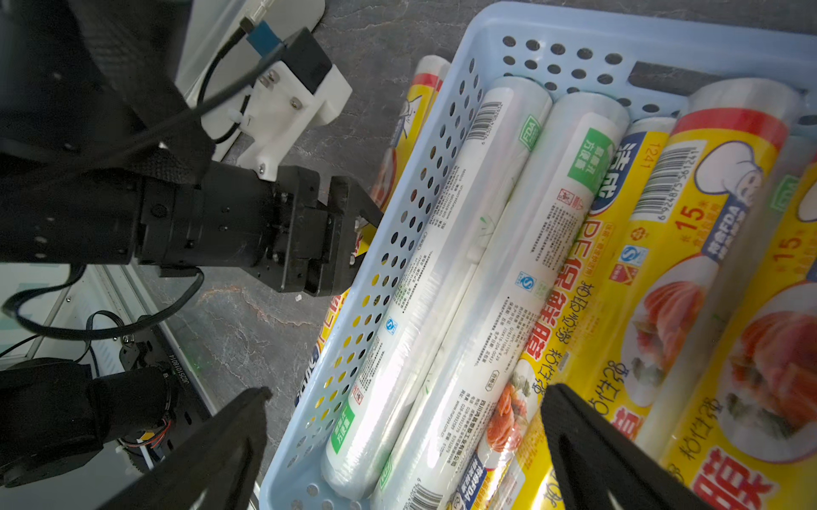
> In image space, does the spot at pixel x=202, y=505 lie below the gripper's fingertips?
Yes.
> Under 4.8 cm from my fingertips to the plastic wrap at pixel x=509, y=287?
No.
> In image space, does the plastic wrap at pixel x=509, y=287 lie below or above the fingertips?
Above.
